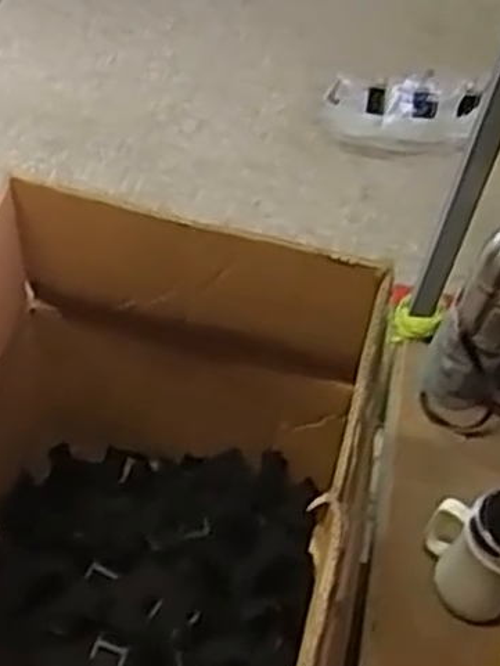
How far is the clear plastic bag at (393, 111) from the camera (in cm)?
166.6
